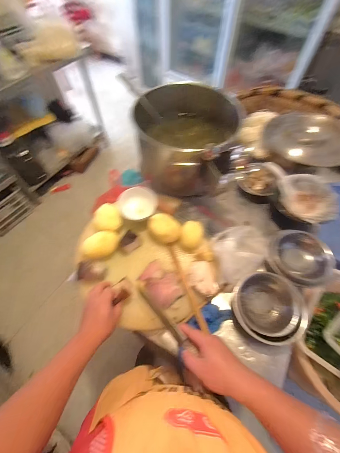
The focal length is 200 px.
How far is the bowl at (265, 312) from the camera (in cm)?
51.5
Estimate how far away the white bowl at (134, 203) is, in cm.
61.1
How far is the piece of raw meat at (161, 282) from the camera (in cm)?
53.6
